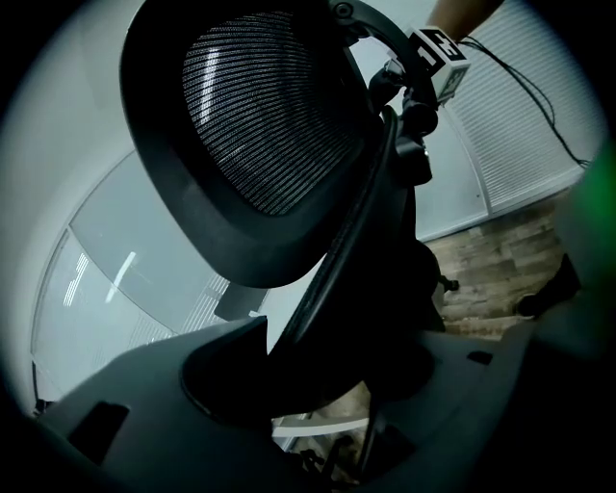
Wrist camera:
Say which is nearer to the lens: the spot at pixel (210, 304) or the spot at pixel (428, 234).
The spot at pixel (210, 304) is the nearer one.
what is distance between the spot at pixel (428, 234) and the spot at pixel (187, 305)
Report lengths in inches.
Somewhere around 70.9 inches.
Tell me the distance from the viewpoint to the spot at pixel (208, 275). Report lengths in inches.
33.2 inches or so.
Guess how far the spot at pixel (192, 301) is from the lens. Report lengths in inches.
Somewhere near 29.0 inches.
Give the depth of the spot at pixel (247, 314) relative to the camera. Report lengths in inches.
I'd estimate 33.4 inches.
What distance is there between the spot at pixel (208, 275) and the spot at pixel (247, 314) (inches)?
Around 14.4 inches.
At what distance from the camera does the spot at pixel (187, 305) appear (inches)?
Its depth is about 28.0 inches.
